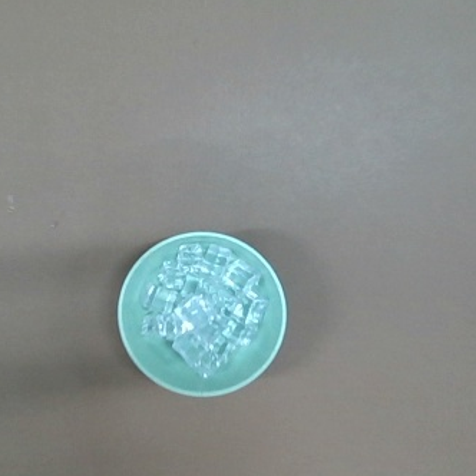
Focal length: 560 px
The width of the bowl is 13.5 cm.
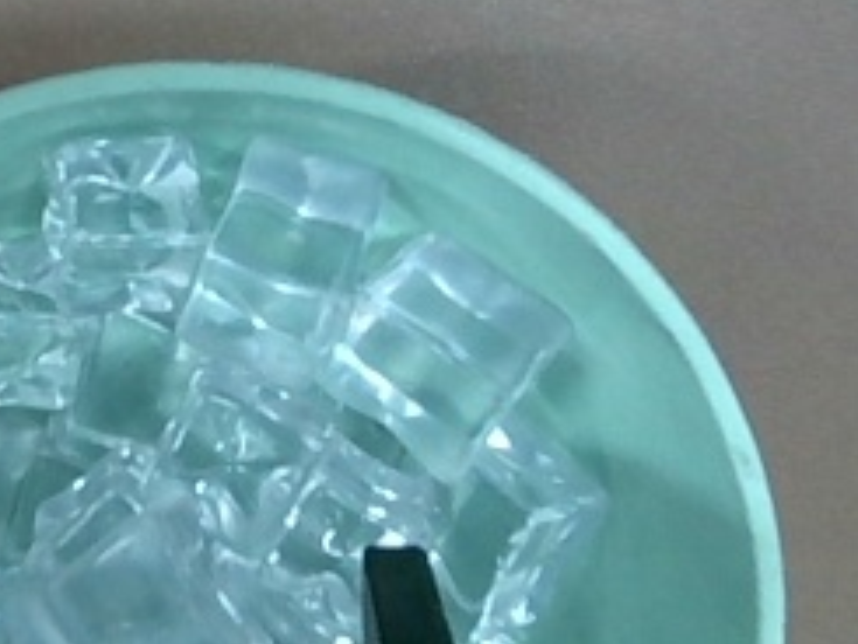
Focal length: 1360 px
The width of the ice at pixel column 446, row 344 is 2.3 cm.
